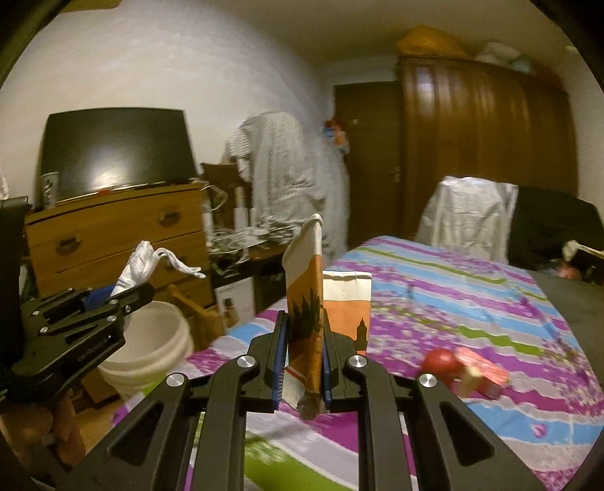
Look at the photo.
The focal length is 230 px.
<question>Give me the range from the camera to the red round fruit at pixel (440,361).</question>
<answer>12.2 inches</answer>
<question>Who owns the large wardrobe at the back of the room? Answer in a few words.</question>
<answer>Can't tell from the photo.</answer>
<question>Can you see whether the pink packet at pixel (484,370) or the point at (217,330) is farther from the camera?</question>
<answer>the point at (217,330)</answer>
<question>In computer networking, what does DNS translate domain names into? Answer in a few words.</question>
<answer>IP addresses</answer>
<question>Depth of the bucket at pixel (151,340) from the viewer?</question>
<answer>19.9 inches</answer>
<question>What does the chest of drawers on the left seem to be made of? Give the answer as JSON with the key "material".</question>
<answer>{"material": "wood"}</answer>
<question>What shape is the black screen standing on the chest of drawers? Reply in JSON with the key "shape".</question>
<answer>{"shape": "rectangular"}</answer>
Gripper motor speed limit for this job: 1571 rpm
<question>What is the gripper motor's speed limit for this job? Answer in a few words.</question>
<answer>1571 rpm</answer>
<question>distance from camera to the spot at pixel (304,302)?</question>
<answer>4.2 inches</answer>
